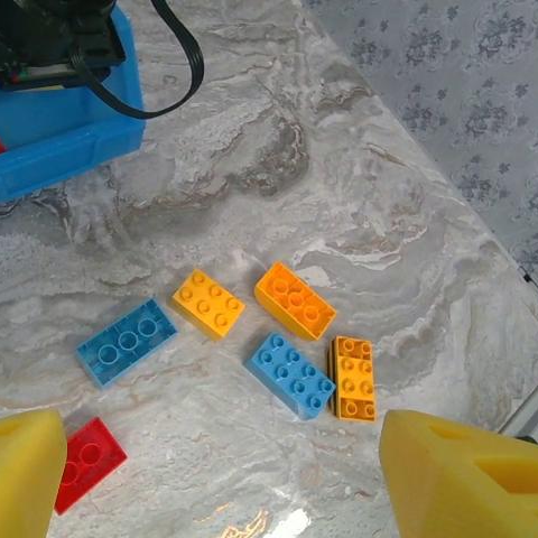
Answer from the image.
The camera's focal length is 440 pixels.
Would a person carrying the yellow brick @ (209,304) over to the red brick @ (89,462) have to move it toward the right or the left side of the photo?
left
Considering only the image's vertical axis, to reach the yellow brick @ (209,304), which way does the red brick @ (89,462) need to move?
up
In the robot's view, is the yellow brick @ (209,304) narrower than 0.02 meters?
nope
